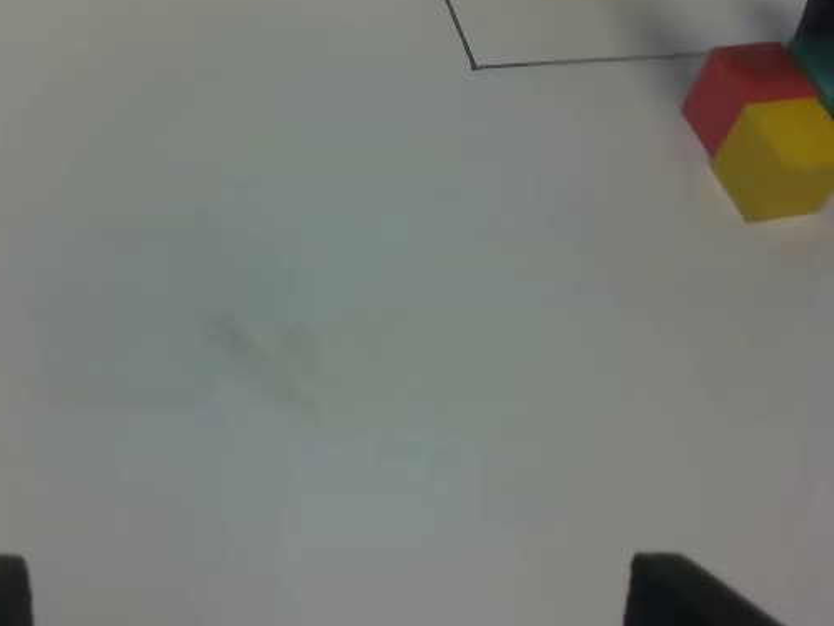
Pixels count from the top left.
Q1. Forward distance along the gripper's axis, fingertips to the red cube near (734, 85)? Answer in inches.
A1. Roughly 13.4 inches.

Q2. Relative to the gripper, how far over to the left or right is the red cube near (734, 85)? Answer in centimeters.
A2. My estimate is 18.0 centimeters to the right.

